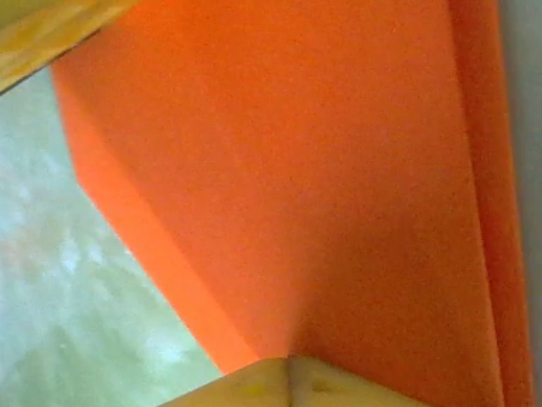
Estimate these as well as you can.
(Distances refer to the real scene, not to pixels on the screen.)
The distance separating point (483, 41) and point (421, 331) is roughly 0.039 metres.
Looking at point (363, 51) and point (124, 47), the camera sits closer to point (363, 51).
In this image, the depth of point (277, 84) is roughly 0.076 metres.
The range from the camera to point (483, 41) is 0.056 metres.
The 3D distance between point (48, 21) and point (363, 51) comes to 0.037 metres.
Taking depth into account, point (124, 47) and point (277, 84) are 0.037 metres apart.
Looking through the camera, point (421, 331) is about 0.074 metres away.
